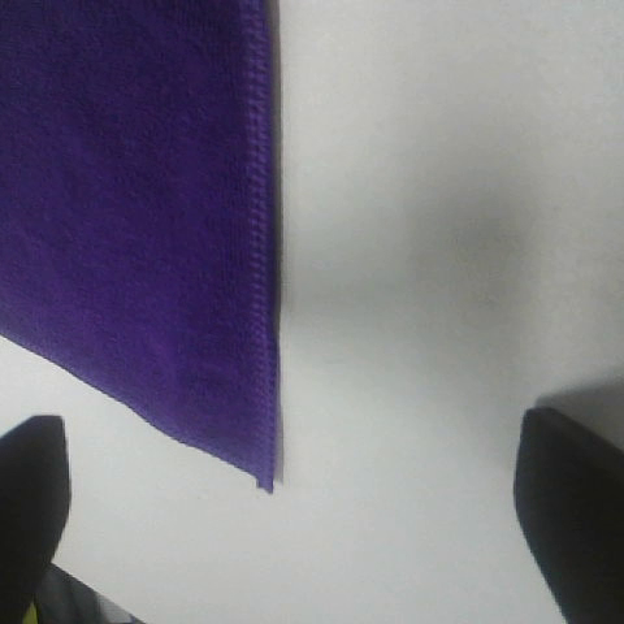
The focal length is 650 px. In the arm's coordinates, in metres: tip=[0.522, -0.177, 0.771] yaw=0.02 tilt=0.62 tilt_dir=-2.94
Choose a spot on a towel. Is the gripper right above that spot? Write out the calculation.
Towel: at (73, 148)
Going straight down, the gripper lands at: (361, 389)
Offset right in the picture: about -0.079 m
Offset up in the picture: about 0.040 m
Picture right, in the arm's axes = (cos(yaw), sin(yaw)) = (cos(0.02), sin(0.02)) = (1.000, 0.020)
Picture up, in the arm's axes = (-sin(yaw), cos(yaw)) = (-0.020, 1.000)
Move = offset right * picture right + offset up * picture up = -0.079 * (1.000, 0.020) + 0.040 * (-0.020, 1.000) = (-0.080, 0.038) m
New position = tip + move = (0.522, -0.177) + (-0.080, 0.038) = (0.442, -0.139) m
Length of the move = sqrt((-0.080)^2 + 0.038^2) = 0.089 m
Lined up (within 0.02 m)? 0.089 >= 0.02, so no
